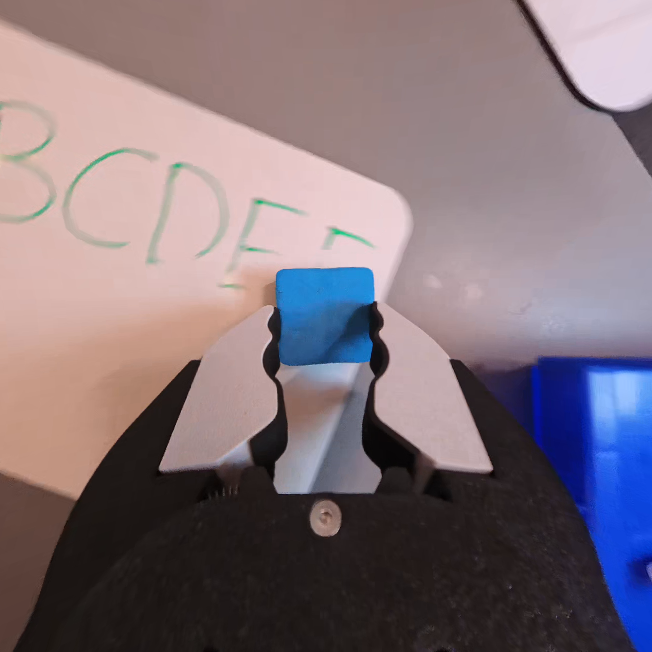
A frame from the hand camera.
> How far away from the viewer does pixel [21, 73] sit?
roughly 15.5cm
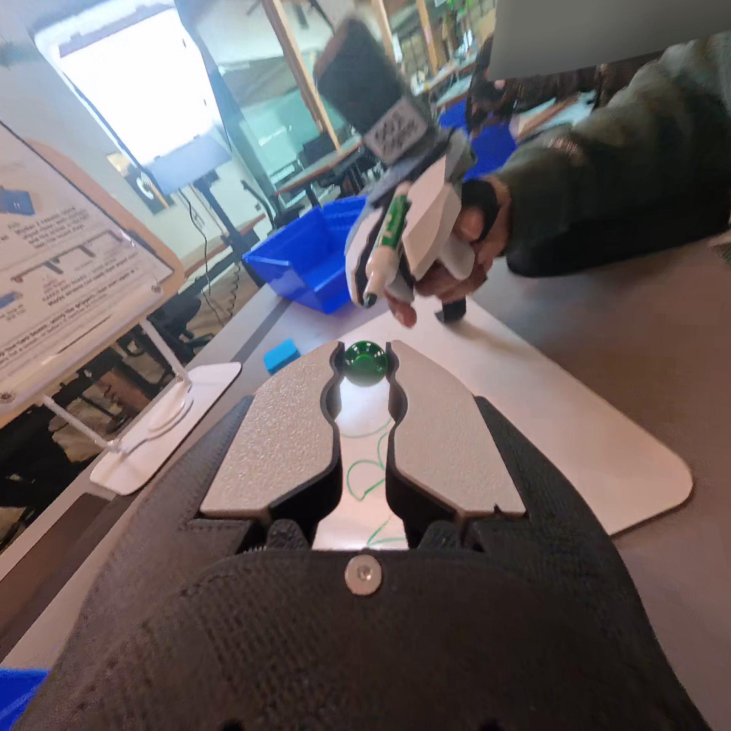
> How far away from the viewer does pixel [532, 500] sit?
roughly 6.6cm
